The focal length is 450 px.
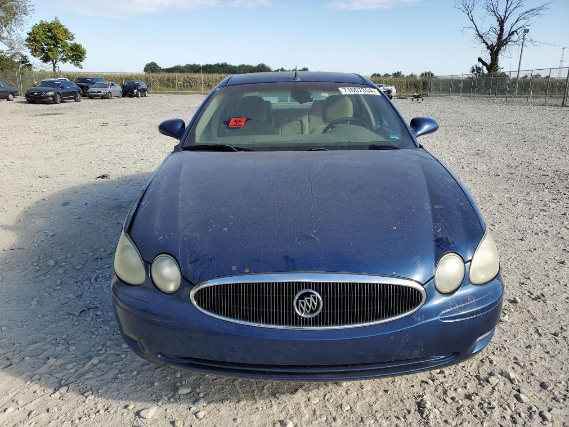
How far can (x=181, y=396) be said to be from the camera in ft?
7.31

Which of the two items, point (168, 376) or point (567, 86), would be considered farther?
point (567, 86)

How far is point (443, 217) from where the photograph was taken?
219 cm

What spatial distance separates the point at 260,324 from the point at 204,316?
0.24 metres

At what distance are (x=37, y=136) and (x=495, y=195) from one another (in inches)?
425

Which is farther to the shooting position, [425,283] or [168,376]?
[168,376]

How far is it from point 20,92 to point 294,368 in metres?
41.0

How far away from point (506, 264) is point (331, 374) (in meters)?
2.43

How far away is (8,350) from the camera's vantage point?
8.42 feet

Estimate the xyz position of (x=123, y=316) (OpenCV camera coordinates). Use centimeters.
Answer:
(-73, 46, 202)

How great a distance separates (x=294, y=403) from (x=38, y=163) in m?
7.18

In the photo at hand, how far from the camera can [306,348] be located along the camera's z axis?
1.83 meters

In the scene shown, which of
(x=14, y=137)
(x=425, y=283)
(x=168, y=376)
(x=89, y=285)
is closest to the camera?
(x=425, y=283)

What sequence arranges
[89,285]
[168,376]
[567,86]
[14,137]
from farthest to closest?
[567,86]
[14,137]
[89,285]
[168,376]

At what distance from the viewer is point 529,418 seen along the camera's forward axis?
6.76 ft

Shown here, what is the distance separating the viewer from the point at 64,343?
2633mm

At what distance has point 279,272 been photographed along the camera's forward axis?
1854 millimetres

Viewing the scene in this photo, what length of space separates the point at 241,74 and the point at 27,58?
175 feet

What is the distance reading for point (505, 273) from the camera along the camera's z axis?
351 centimetres

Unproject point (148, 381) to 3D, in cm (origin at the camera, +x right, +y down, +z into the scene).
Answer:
(-71, 88, 233)

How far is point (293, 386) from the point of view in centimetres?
230

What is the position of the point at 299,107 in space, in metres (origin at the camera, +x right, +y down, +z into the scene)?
(0.12, -0.82, 3.49)
